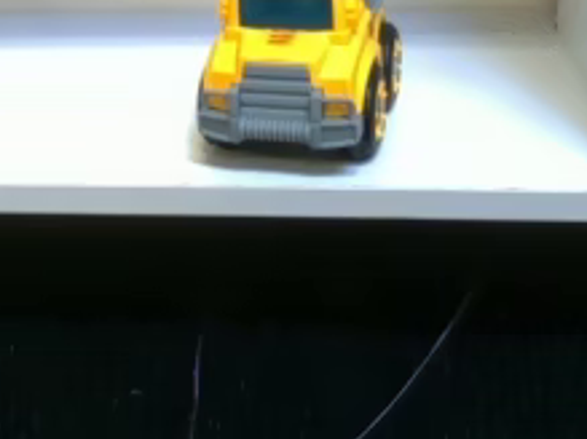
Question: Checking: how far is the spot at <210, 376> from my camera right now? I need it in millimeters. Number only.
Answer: 354

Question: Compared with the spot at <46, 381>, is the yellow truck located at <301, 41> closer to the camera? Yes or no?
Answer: yes

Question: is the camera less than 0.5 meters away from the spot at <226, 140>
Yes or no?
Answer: yes

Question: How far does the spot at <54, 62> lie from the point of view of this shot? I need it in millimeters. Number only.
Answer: 413

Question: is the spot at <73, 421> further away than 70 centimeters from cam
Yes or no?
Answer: no

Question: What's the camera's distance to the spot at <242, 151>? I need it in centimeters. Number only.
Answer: 32.3

